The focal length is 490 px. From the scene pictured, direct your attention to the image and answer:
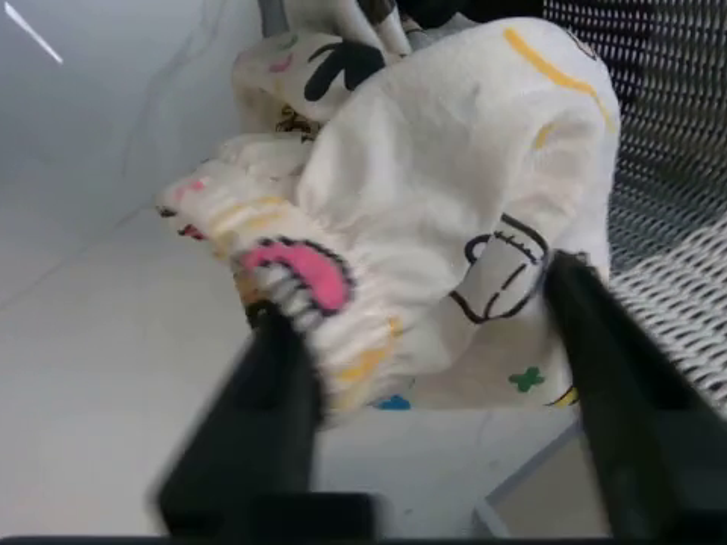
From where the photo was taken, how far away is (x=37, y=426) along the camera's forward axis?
655 mm

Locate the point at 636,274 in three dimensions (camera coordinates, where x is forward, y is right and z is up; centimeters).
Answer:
(37.4, 21.8, -0.2)

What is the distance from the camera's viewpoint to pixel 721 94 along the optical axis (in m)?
0.439

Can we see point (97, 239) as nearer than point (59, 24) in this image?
No

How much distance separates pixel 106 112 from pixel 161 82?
6.2 cm

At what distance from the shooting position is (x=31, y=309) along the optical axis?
583mm

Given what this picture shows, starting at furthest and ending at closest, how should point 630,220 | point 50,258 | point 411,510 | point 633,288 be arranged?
point 411,510 > point 50,258 > point 630,220 > point 633,288

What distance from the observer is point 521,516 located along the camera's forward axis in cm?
108.6

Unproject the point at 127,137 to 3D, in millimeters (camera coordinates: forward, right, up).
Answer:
(528, -244, 141)

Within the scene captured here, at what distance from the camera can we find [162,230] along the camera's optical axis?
586 mm

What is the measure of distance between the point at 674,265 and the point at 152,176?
0.524 meters

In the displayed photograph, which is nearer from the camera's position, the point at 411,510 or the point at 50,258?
the point at 50,258

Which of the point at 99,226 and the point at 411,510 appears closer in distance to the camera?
the point at 99,226

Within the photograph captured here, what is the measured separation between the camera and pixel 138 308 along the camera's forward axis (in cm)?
62.8

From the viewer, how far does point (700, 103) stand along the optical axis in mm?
456

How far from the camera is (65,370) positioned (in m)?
0.633

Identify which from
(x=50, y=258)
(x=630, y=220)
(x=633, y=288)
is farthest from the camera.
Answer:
(x=50, y=258)

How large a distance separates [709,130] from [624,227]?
142 millimetres

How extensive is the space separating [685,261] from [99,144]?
56.8 cm

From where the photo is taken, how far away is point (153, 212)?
572mm

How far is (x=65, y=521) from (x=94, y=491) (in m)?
0.066

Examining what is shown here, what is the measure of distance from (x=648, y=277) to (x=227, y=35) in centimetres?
45.7

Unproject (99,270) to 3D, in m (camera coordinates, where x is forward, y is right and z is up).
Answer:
(0.589, -0.304, 0.003)
